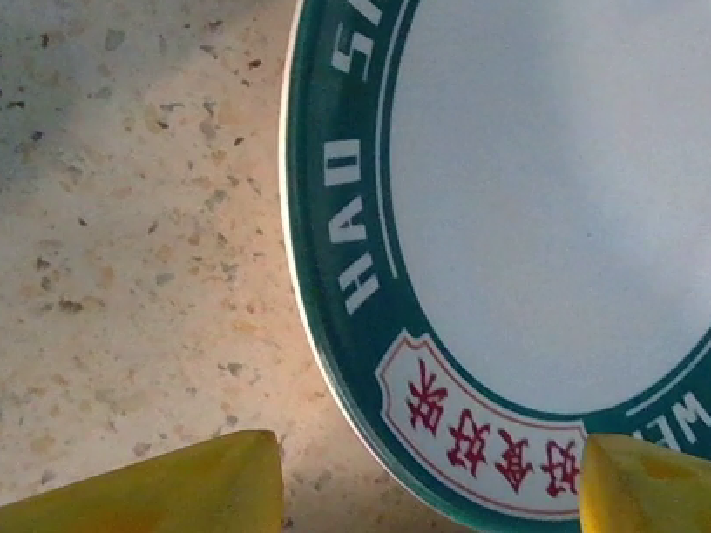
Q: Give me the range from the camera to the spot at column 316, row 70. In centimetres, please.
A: 10.4 cm
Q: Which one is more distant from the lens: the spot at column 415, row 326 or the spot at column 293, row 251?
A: the spot at column 415, row 326
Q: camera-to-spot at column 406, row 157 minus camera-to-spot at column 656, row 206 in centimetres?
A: -4.4 cm
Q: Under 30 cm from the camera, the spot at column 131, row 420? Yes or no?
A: yes
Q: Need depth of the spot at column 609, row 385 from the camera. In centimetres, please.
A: 17.1 cm
